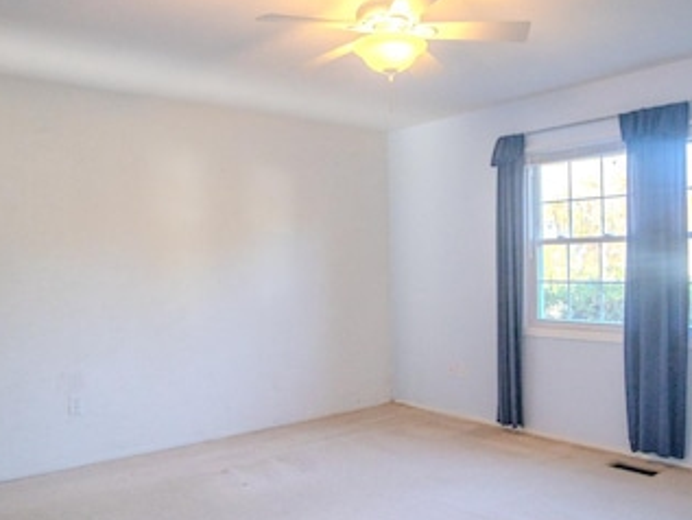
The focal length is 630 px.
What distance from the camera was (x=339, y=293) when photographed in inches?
220

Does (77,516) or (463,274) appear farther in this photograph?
(463,274)

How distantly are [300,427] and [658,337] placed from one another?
2.77 metres

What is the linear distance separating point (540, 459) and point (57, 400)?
3.17 metres

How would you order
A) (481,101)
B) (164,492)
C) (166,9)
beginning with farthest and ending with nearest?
(481,101) → (164,492) → (166,9)

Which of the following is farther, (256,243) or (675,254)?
(256,243)

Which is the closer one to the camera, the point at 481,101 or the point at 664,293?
the point at 664,293

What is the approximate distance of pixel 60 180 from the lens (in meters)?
4.23

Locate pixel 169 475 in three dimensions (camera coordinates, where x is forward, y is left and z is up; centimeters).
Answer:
(397, 109, -135)

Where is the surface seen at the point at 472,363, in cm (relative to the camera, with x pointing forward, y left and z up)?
(517, -106, -87)

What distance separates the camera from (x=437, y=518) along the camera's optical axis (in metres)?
3.16

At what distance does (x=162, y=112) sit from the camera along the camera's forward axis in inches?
183

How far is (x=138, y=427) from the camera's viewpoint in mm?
4474

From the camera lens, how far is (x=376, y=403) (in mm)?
5779

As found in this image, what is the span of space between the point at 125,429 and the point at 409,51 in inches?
127

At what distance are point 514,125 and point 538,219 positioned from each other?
2.44 feet

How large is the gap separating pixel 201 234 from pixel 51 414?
1581 millimetres

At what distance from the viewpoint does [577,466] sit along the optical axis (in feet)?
12.8

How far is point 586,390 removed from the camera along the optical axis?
4.34 metres

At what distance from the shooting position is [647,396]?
3891 mm

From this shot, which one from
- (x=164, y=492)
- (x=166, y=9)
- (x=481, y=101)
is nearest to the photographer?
(x=166, y=9)

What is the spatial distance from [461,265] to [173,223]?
2.33 meters

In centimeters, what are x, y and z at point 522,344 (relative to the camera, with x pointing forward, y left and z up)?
(471, -135, -64)
